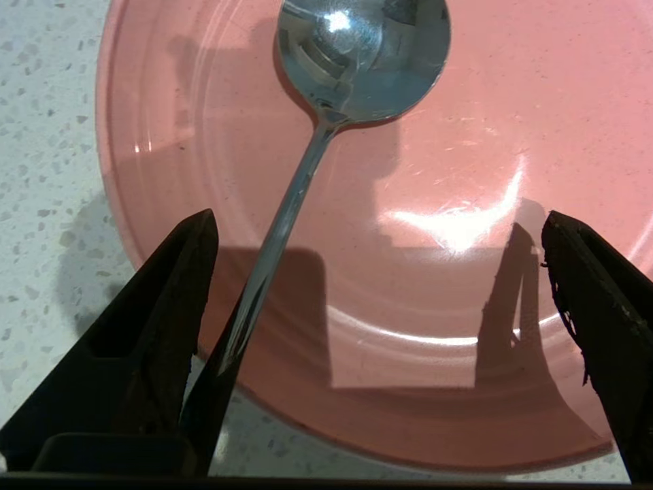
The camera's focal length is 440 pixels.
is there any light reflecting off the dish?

yes, there's a bright glare on it.

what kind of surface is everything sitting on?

a pale speckled countertop

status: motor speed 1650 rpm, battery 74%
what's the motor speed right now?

1650 rpm

Tell me how far into the scene the pink plate at pixel (581, 135) sits, measured from the camera. Use a full sentence.

The pink plate at pixel (581, 135) has a depth from the camera of 13.4 cm.

I'd like the distance from the camera to the surface at (332, 257). Use a full sentence.

From where the picture was taken, the surface at (332, 257) is about 13.4 cm away.

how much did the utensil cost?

i can't tell its price from a photo.

